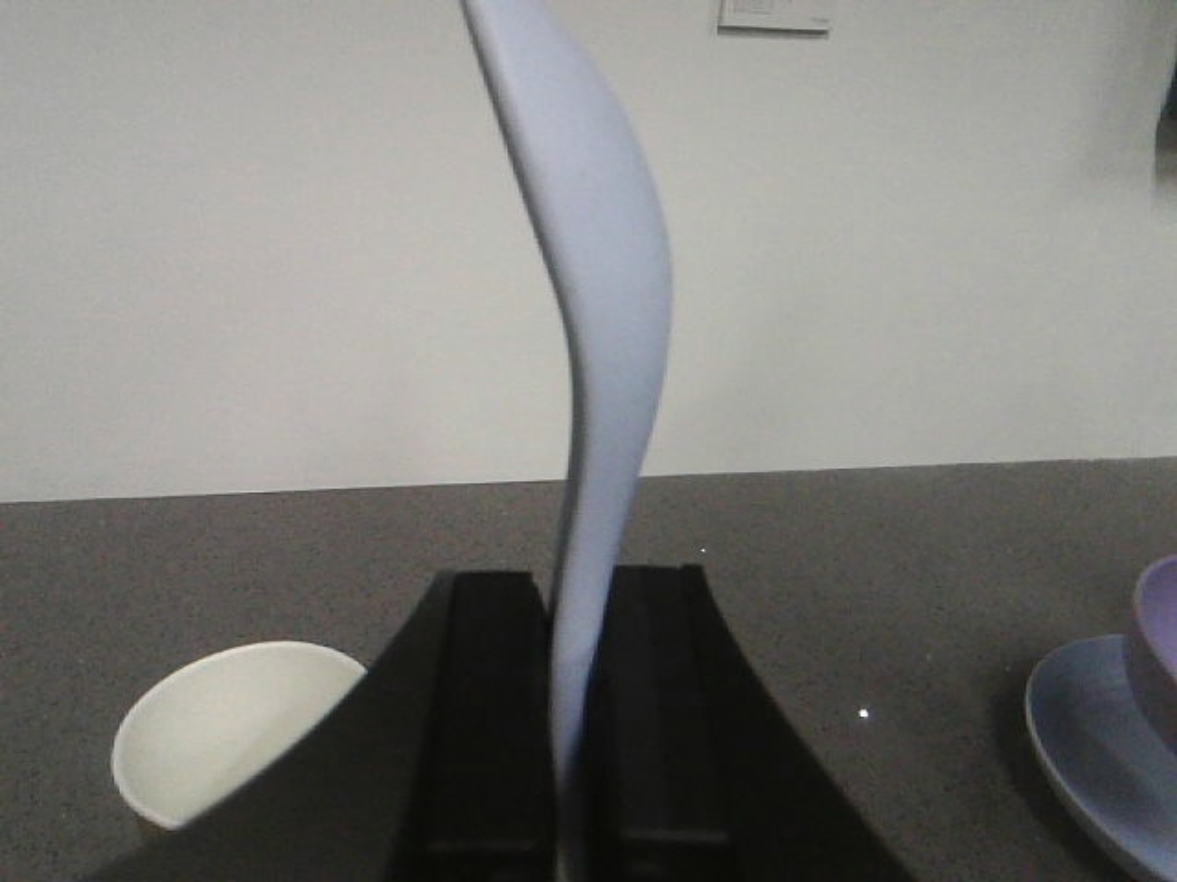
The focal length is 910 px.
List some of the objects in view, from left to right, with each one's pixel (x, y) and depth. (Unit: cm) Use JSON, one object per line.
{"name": "white bowl", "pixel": [212, 724], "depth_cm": 34.3}
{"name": "blue plate", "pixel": [1091, 739], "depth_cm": 48.4}
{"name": "purple bowl", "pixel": [1150, 647], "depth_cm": 39.3}

